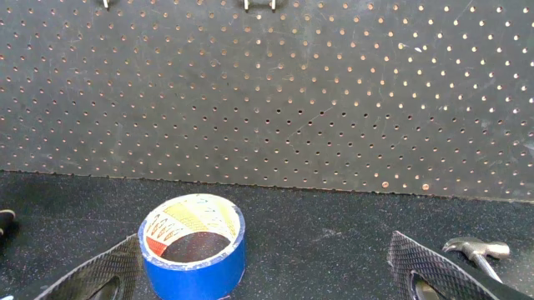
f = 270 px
Is the gripper going to be short of the hammer seen at x=476, y=248 even after moving 30 centimeters in the direction it points? Return a boolean.
Answer:
False
Is the gripper going to be short of the blue tape roll seen at x=204, y=279 even after moving 4 centimeters in the direction it points? Return a boolean.
Answer:
True
Give me the in-plane correction for aiming the gripper at the hammer seen at x=476, y=248. Use a full sentence.
Answer:
Lining up the fingers on the hammer seen at x=476, y=248 means moving them 20.5 centimeters to the right and 13.7 centimeters down.
How far across, left or right, is the blue tape roll seen at x=204, y=279 from the jaws? Use a full sentence.
Answer:
The lateral shift required before the jaws line up with the blue tape roll seen at x=204, y=279 is 4.8 centimeters to the left.
How far do you have to raise or lower the gripper, in its own frame, to point straight at the blue tape roll seen at x=204, y=279? Use a full sentence.
Answer:
Measured in the wrist cam image, the blue tape roll seen at x=204, y=279's vertical distance from the end effector's aim line is 11.3 centimeters down.
